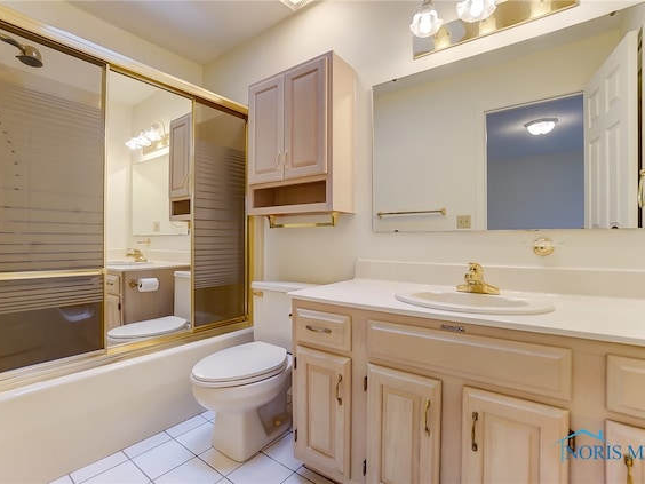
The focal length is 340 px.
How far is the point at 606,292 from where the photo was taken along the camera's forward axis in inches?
53.0

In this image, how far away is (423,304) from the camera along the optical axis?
1242 millimetres

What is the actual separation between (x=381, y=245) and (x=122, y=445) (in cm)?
164

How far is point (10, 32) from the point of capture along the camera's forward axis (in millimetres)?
1444

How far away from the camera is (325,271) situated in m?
2.10

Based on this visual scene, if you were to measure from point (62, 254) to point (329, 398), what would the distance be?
54.7 inches

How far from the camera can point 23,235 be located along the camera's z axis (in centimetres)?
148

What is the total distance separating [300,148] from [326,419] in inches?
51.9

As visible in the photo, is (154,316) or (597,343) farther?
(154,316)

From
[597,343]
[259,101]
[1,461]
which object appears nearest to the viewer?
[597,343]

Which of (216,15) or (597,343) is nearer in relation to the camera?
(597,343)

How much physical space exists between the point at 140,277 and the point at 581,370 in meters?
2.29

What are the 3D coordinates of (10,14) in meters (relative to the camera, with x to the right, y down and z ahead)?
(-1.29, -0.95, 1.41)

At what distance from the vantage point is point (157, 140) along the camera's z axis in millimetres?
2372

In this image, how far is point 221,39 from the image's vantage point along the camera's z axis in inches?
98.3

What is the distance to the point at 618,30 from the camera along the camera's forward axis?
1346 millimetres

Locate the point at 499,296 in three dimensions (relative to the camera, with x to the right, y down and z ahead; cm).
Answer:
(72, 22, 142)

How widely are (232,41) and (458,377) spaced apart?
103 inches

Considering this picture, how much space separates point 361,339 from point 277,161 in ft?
3.63

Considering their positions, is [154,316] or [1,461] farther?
[154,316]

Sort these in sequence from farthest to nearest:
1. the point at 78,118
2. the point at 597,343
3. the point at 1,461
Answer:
1. the point at 78,118
2. the point at 1,461
3. the point at 597,343

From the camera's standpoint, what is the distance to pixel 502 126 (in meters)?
1.57

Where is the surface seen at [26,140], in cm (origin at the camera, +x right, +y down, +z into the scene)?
(-131, -45, 150)
